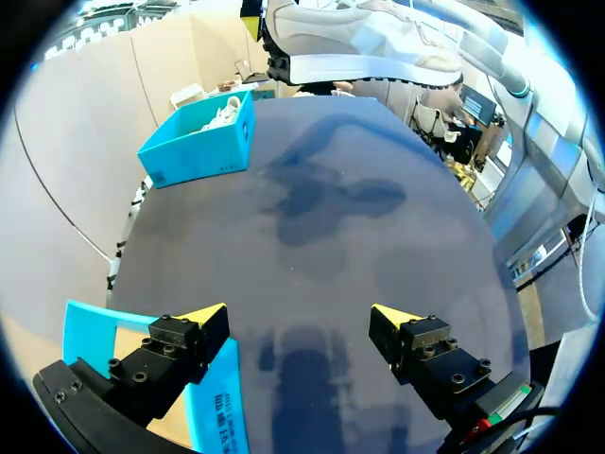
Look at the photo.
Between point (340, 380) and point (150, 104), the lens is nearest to point (340, 380).
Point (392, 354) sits 2.9 inches from the camera.
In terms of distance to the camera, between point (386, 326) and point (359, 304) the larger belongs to point (359, 304).
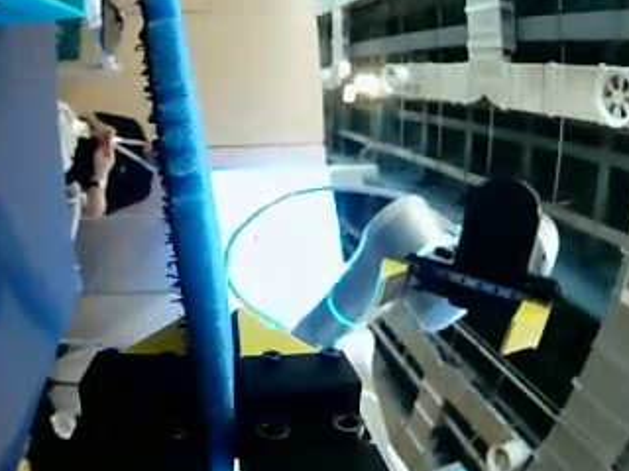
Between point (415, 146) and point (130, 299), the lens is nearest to point (130, 299).
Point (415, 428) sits 250.9 inches from the camera.
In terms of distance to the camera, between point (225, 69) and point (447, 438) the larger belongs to point (447, 438).
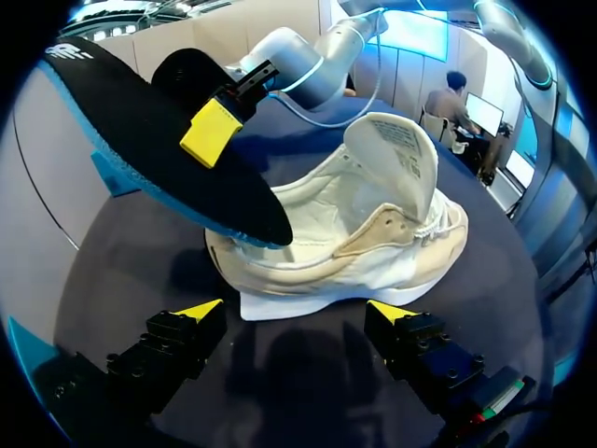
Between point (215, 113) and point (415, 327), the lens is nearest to point (415, 327).
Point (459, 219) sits 6.2 inches from the camera.
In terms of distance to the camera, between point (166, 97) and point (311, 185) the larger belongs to point (311, 185).
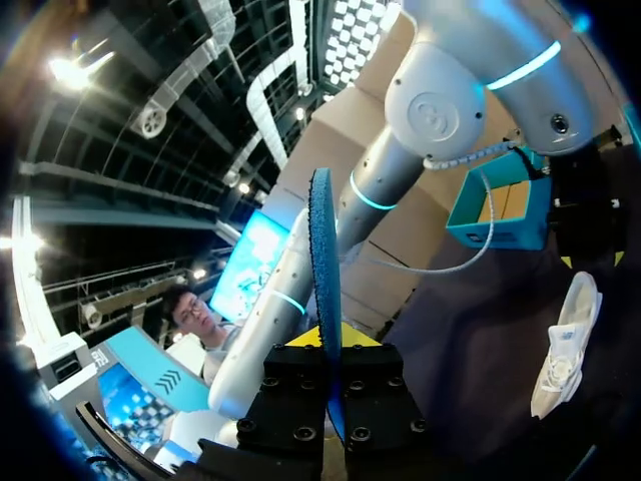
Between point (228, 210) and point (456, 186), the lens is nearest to point (456, 186).
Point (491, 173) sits 24.7 inches from the camera.
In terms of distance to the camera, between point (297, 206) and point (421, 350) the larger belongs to point (297, 206).
